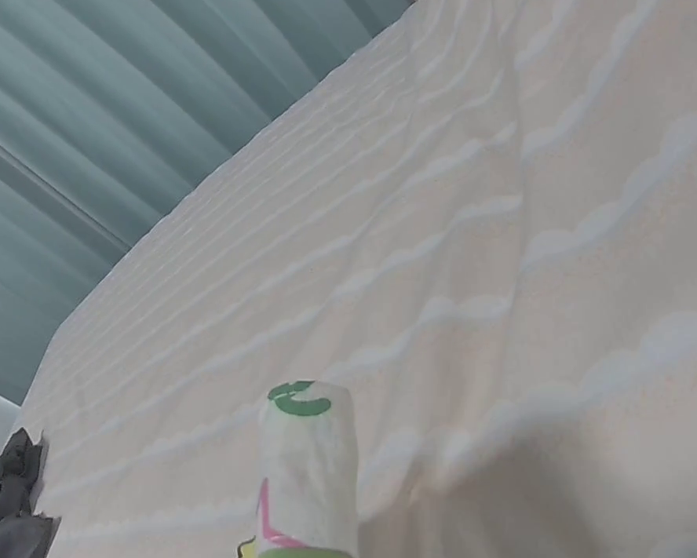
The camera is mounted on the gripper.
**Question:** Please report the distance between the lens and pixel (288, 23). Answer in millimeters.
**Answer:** About 1146 millimeters

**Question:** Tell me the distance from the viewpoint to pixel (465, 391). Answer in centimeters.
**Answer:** About 19.3 centimeters

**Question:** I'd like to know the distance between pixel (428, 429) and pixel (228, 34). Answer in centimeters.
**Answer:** About 130.9 centimeters

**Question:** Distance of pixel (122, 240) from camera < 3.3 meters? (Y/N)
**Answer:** Y

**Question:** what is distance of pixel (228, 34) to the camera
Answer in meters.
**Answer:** About 1.140 meters

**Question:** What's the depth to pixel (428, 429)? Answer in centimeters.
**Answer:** About 19.0 centimeters

